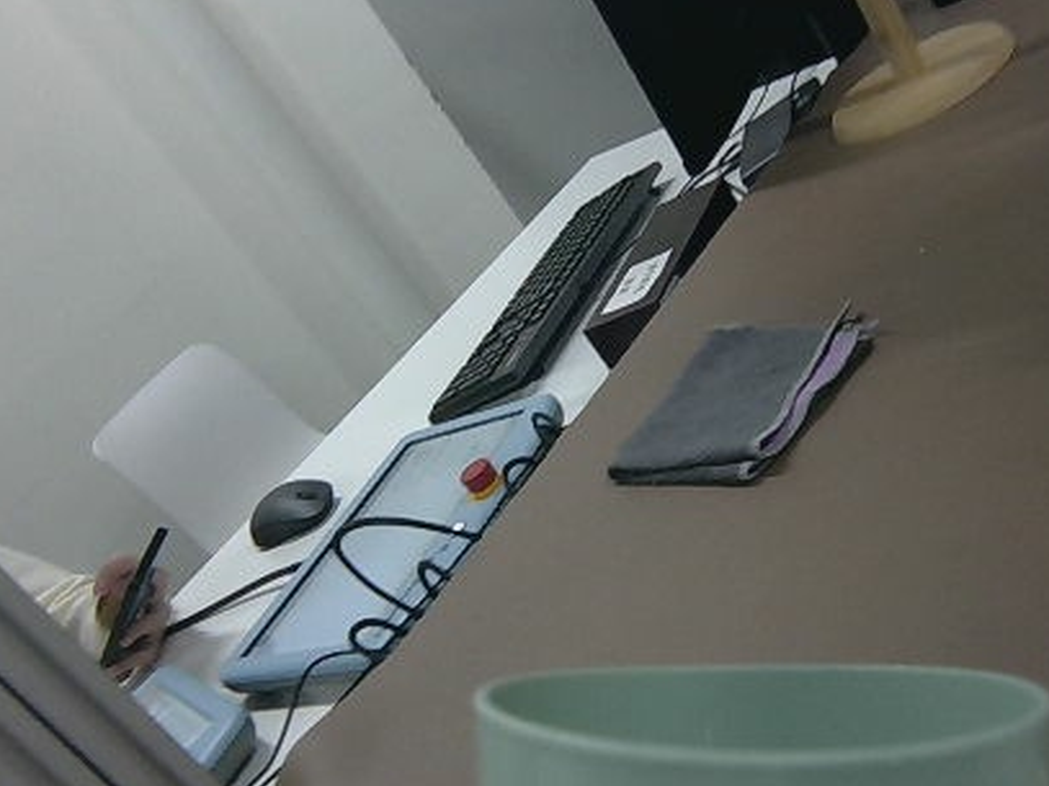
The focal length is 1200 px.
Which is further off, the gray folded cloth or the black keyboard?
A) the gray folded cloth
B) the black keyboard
B
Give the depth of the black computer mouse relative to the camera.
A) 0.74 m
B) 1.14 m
B
